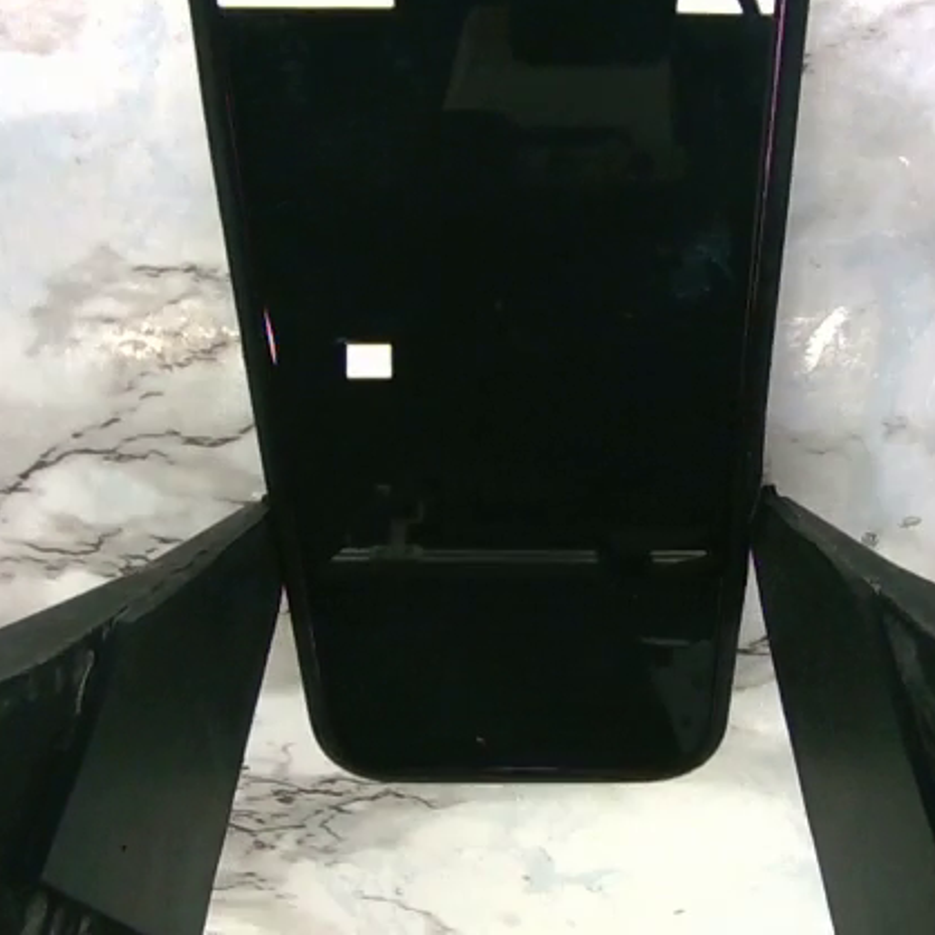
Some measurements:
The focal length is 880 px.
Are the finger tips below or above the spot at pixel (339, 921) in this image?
above

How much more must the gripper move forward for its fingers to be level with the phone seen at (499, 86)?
2.5 cm

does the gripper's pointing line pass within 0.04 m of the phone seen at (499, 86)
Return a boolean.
false

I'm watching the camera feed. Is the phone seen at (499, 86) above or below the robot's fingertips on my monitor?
above

